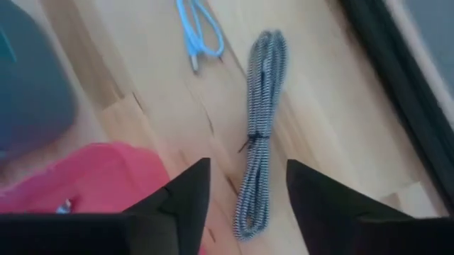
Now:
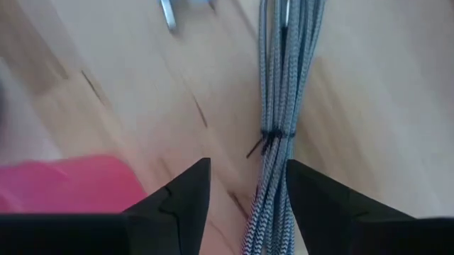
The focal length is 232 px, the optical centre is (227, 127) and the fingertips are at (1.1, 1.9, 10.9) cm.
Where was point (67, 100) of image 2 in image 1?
[120, 111]
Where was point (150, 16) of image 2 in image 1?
[181, 62]
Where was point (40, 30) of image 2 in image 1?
[108, 65]
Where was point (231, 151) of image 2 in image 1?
[228, 148]
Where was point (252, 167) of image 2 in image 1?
[241, 159]
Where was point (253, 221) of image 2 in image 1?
[240, 199]
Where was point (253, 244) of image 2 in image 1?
[240, 214]
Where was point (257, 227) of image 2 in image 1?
[242, 203]
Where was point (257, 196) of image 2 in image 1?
[244, 179]
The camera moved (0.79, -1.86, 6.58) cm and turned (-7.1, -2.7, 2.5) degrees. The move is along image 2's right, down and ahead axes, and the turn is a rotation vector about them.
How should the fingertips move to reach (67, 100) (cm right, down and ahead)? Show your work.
Match in image 1: (120, 111)
Lens distortion: small
With the camera's turn undone = (120, 111) rotated by (7.1, 2.7, -2.5) degrees = (130, 87)
Disparity in x = 130 - 67 = 63 px
Pixels from centre = 130 - 227 = -97 px
Depth = (focal length × move right - pixels from centre × move ahead) / disparity = (232 × 0.79 - (-97) × 6.58) / 63 = (183.28 - (-638.26)) / 63 = 821.54 / 63 = 13.0 cm
Right of the camera ≈ -9.1 cm
Down from the camera ≈ -1.6 cm
Offset = (right, down, depth) - fingertips = (-9.1, -1.6, 13.0) - (1.1, 1.9, 10.9) = (-10.2, -3.5, 2.1) cm
Between the fingers? no
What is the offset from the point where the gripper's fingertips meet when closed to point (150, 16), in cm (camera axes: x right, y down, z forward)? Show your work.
Match in image 1: (181, 62)
Lens distortion: small
With the camera's turn undone = (181, 62) rotated by (7.1, 2.7, -2.5) degrees = (187, 32)
Disparity in x = 187 - 150 = 37 px
Pixels from centre = 187 - 227 = -40 px
Depth = (focal length × move right - pixels from centre × move ahead) / disparity = (232 × 0.79 - (-40) × 6.58) / 37 = (183.28 - (-263.2)) / 37 = 446.48 / 37 = 12.1 cm
Right of the camera = (x - centre x) × depth / focal length = (150 - 227) × 12.1 / 232 = -4.0 cm
Down from the camera = (y - centre y) × depth / focal length = (16 - 127) × 12.1 / 232 = -5.8 cm
Offset = (right, down, depth) - fingertips = (-4.0, -5.8, 12.1) - (1.1, 1.9, 10.9) = (-5.1, -7.7, 1.2) cm
Between the fingers? no
